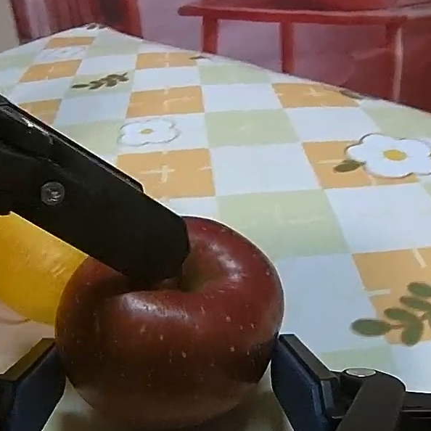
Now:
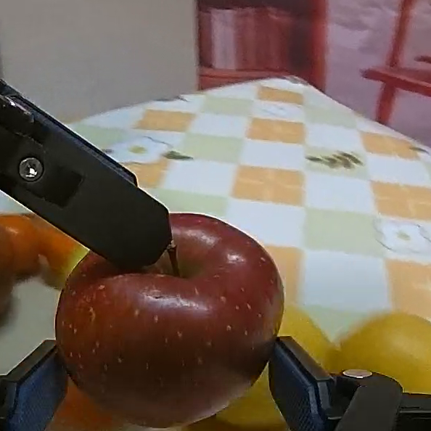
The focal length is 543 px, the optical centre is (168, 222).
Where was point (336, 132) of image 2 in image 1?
[112, 60]
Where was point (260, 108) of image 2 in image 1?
[43, 55]
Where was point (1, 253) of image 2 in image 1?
out of view
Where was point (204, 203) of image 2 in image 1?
out of view
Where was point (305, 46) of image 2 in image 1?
out of view
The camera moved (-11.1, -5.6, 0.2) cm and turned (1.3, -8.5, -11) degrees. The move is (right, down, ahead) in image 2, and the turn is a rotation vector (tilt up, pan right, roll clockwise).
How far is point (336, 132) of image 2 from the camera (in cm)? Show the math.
Match in image 1: (112, 60)
Lens distortion: too large to triangulate
Depth ~ 49.6 cm
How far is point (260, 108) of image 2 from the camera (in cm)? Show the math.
Match in image 1: (43, 55)
Lens distortion: too large to triangulate
Depth ~ 55.1 cm
